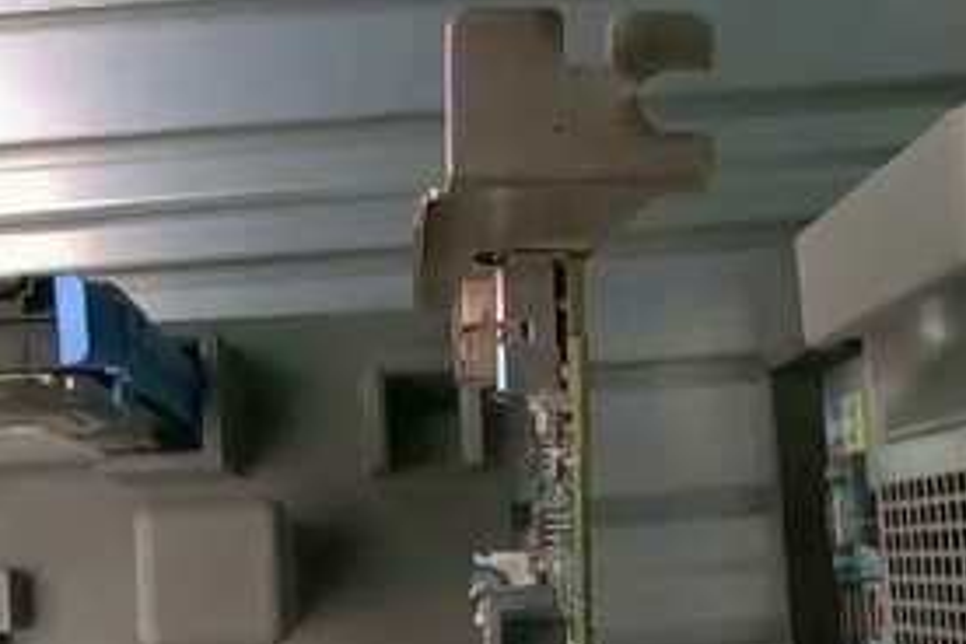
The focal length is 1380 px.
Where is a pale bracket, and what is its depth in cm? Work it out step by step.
Pixel: (554, 152)
Edge pixels: (446, 157), (712, 157)
Apparent size = 712 - 446 = 266 px
Real size ≈ 2.6 cm
Distance = focal length × real size / apparent size = 1380 × 2.6 / 266 = 13.5 cm
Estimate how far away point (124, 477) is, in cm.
38.6
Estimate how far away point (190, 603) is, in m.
0.264
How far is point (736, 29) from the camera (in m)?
0.416
